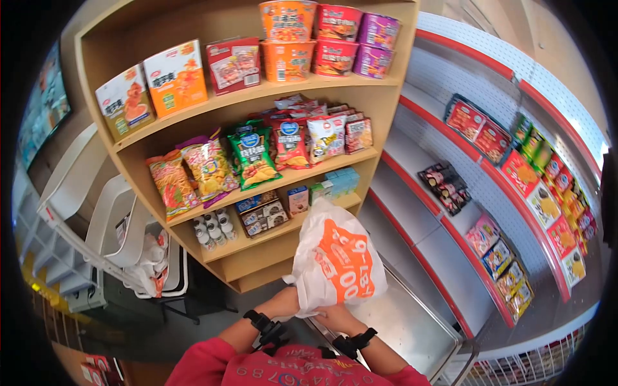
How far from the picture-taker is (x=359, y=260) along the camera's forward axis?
433 millimetres

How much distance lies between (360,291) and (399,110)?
109.5 centimetres

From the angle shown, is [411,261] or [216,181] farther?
[411,261]

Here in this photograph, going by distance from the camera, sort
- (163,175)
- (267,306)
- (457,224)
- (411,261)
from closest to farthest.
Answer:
(267,306)
(163,175)
(457,224)
(411,261)

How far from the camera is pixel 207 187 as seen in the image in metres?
0.524

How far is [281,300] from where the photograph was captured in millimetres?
392

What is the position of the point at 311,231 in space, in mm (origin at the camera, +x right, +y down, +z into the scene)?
(-12, 90, 525)

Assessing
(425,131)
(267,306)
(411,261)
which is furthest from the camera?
(411,261)

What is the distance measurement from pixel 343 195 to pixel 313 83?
2.196 feet

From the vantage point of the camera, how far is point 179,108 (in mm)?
318

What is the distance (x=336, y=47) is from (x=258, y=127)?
0.399 metres

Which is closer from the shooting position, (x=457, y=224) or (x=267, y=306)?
(x=267, y=306)

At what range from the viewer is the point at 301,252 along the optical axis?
1.619ft

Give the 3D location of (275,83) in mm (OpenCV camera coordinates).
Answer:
(-95, -273, 405)

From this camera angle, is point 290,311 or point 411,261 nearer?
point 290,311

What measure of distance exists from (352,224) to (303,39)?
479 millimetres

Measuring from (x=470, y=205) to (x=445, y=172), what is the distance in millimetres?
218

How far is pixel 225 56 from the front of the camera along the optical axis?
0.986ft

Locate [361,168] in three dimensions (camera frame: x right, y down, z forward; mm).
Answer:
(220, -138, 910)

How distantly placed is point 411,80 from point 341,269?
107.7cm

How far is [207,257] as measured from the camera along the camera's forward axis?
29.73 inches

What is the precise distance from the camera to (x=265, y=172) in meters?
0.589

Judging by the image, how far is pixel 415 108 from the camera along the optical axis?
2.200ft
